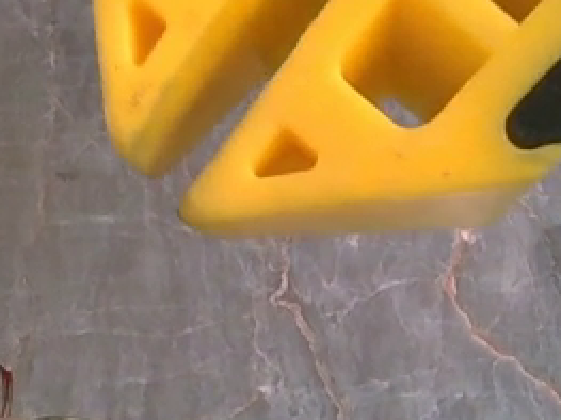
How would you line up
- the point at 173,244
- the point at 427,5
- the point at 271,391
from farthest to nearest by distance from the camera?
the point at 173,244 → the point at 271,391 → the point at 427,5

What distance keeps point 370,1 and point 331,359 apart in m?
0.225

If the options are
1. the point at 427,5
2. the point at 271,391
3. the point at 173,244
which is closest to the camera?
the point at 427,5

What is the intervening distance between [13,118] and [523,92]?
0.278 meters

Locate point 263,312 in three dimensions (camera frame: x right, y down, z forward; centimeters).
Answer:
(-0.6, 3.6, 29.6)

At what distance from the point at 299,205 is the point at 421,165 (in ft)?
0.041

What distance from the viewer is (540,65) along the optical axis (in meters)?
0.073

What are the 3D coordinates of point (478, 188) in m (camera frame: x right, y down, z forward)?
(0.018, -0.002, 0.076)

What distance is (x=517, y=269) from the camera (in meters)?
0.326

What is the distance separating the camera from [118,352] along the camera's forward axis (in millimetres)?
278

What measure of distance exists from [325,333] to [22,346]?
0.103m

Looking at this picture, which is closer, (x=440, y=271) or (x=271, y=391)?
(x=271, y=391)

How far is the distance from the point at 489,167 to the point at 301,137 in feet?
0.058

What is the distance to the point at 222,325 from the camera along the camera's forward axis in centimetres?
29.0

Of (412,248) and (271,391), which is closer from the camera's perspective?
(271,391)

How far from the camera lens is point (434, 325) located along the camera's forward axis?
305 mm

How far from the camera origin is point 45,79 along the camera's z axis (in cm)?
33.5

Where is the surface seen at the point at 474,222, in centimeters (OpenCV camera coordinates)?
(2.1, 0.1, 9.0)

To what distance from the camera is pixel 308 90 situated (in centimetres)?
8.0

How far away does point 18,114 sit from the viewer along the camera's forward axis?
12.72 inches

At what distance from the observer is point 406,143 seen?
0.254ft

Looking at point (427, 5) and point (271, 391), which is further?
point (271, 391)

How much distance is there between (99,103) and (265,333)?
11.6cm
